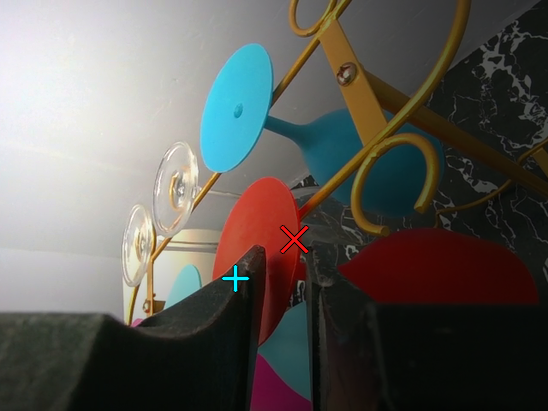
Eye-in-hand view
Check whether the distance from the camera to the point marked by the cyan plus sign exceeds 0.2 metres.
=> No.
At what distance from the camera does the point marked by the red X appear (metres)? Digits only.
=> 0.14
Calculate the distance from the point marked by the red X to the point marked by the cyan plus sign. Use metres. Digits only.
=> 0.04
